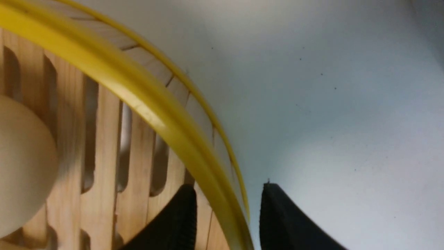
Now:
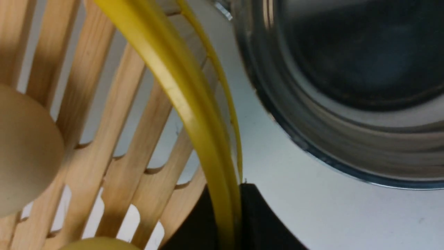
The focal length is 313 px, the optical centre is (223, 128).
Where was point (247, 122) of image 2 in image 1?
[322, 78]
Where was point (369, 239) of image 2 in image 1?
out of view
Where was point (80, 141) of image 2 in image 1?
moved
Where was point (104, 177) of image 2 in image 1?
moved
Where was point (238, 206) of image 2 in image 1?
on the gripper
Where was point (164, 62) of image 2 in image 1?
moved
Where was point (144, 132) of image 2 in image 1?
moved
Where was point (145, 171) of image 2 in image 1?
moved
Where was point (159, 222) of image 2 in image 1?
out of view
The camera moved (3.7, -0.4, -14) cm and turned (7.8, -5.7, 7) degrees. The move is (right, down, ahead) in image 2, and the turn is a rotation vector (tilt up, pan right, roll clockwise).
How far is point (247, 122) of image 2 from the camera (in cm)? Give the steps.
In image 1: (322, 78)
Lens distortion: small
Corrected for the turn = (322, 78) rotated by (-7.8, 5.7, -7) degrees = (351, 106)
Parallax in x = 351 - 247 = 104 px
Pixels from centre = 351 - 223 = 128 px
Depth = (focal length · move right - pixels from centre · move ahead) / parallax = (313 · 3.7 - 128 · (-14)) / 104 = (1158.1 - (-1792)) / 104 = 2950.1 / 104 = 28.4 cm
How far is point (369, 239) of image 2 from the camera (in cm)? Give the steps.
In image 1: out of view, so can't triangulate
Depth ≈ 30.0 cm
